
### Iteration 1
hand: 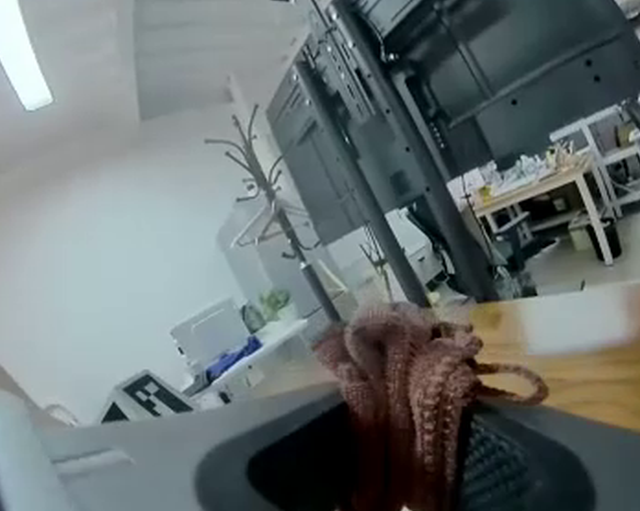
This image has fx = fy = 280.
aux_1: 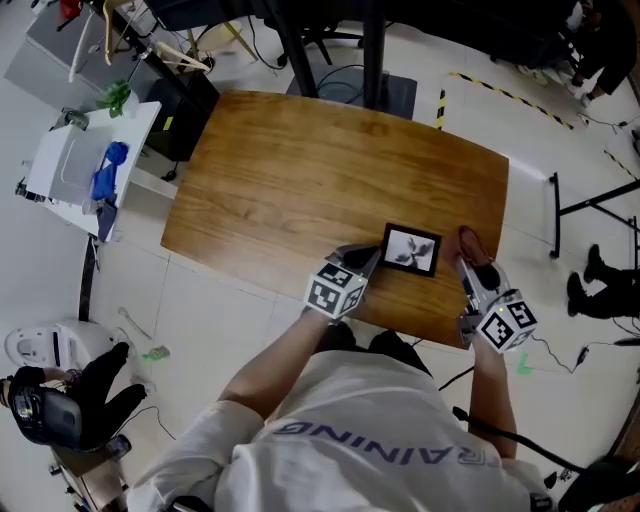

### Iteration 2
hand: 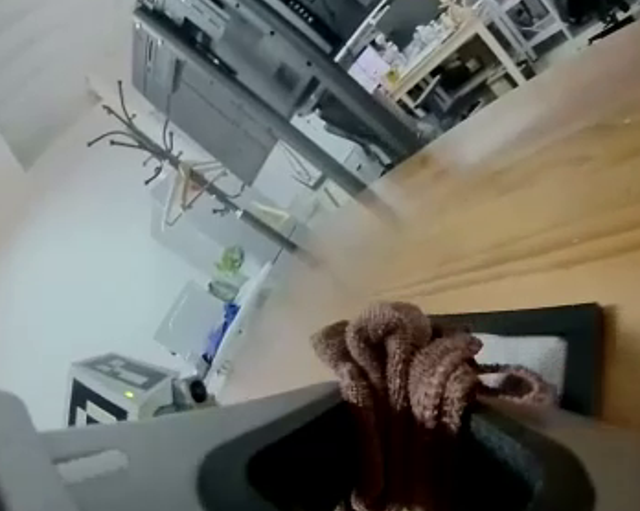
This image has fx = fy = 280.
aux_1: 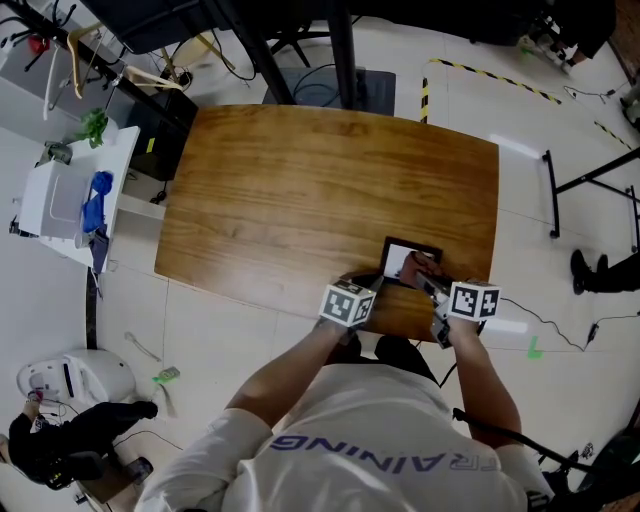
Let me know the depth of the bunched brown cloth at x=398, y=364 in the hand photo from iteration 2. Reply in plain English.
The bunched brown cloth at x=398, y=364 in the hand photo from iteration 2 lies at roughly 8.4 centimetres from the camera.
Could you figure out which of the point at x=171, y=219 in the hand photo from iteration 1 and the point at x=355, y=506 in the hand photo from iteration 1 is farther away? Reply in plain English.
Checking the point at x=171, y=219 in the hand photo from iteration 1 against the point at x=355, y=506 in the hand photo from iteration 1, the farther from the camera turns out to be the point at x=171, y=219 in the hand photo from iteration 1.
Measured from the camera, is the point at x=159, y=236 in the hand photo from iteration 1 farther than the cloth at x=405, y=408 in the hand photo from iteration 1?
Yes
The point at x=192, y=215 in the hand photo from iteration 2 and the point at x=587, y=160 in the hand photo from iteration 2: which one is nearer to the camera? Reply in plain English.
The point at x=192, y=215 in the hand photo from iteration 2 and the point at x=587, y=160 in the hand photo from iteration 2 differ in depth, and the closer of them is the point at x=587, y=160 in the hand photo from iteration 2.
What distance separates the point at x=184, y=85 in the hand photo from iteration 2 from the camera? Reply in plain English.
The distance between the lens and the point at x=184, y=85 in the hand photo from iteration 2 is 84.3 centimetres.
